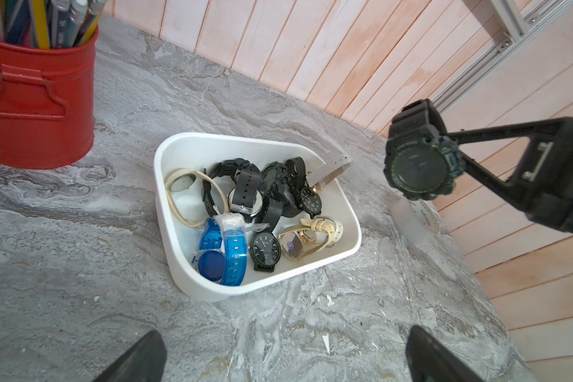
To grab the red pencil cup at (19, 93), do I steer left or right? Left
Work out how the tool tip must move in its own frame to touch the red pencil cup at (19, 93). Left by 18.1 cm; up by 7.3 cm; forward by 11.8 cm
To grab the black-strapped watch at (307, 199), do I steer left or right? Right
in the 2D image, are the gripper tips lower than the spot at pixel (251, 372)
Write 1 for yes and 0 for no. 0
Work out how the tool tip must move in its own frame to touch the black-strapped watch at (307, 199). Right by 3.1 cm; down by 6.7 cm; forward by 24.3 cm
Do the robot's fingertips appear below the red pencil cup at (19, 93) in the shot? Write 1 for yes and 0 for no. 1
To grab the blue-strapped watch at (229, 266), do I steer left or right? Left
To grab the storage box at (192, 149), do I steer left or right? Left
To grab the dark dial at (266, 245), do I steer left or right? Left
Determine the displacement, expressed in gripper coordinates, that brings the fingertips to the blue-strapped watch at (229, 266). Left by 4.5 cm; down by 4.7 cm; forward by 9.2 cm
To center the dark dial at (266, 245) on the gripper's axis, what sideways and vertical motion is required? Left by 2.3 cm; down by 9.1 cm
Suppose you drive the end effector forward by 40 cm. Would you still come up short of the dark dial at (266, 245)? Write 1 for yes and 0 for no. 0
